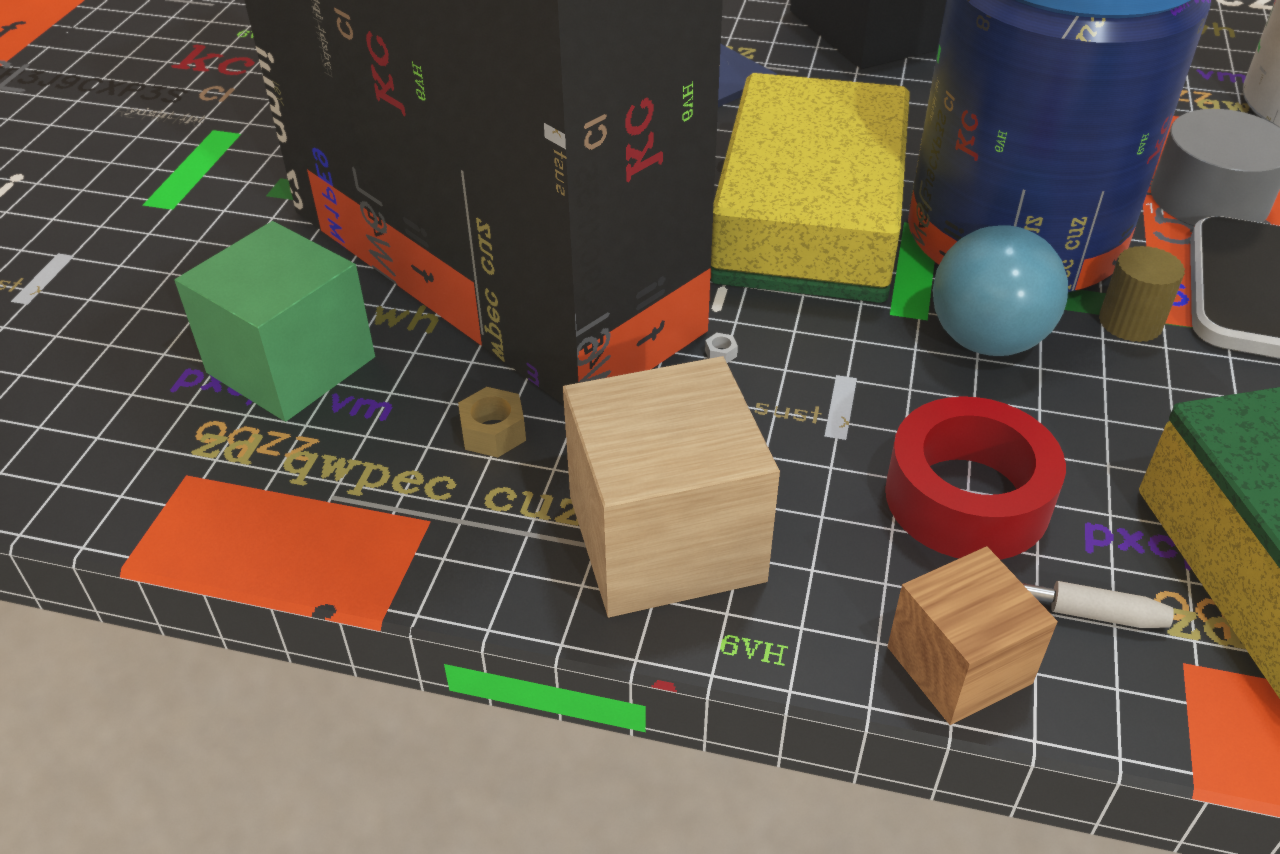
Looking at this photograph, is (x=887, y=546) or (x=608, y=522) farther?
(x=887, y=546)

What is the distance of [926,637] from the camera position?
11.97 inches

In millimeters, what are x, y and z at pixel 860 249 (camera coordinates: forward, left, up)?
(415, -76, 61)

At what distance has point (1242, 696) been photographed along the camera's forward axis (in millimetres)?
314

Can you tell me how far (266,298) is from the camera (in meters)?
0.370

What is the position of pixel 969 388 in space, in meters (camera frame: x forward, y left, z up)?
(0.398, -0.108, 0.013)

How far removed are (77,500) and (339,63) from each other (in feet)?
0.517

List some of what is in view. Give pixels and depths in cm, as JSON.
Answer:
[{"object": "plug", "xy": [1104, 605], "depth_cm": 32.5}, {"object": "sponge", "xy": [812, 188], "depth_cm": 42.4}]

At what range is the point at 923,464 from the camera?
347mm

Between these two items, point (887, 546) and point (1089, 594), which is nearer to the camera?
point (1089, 594)

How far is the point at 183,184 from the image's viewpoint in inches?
19.15

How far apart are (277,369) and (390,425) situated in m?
0.039

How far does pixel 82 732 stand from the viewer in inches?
43.86

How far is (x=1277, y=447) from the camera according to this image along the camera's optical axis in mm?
327

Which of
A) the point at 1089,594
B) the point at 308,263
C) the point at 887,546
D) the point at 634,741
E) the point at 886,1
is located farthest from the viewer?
the point at 634,741

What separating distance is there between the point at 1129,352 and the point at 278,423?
0.931 feet

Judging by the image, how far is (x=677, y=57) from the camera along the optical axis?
0.333 meters

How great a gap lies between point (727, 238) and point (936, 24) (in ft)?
0.668
